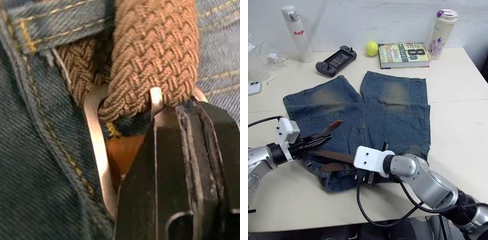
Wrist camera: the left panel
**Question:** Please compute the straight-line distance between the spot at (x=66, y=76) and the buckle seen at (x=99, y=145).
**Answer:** 2.5 cm

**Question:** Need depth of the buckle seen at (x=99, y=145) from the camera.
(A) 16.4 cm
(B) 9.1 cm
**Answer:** B

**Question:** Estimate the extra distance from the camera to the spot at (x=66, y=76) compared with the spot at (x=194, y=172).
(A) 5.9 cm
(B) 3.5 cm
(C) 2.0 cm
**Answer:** B

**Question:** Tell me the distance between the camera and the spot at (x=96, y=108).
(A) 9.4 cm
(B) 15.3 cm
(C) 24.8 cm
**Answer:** A

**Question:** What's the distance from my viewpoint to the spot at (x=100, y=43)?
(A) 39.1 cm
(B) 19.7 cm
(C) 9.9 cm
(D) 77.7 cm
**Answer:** C

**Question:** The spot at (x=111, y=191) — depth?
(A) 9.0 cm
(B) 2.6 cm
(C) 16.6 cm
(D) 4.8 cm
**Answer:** A

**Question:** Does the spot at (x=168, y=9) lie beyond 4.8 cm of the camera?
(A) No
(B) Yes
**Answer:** B

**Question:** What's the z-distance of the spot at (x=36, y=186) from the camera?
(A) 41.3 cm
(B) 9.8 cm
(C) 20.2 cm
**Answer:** B

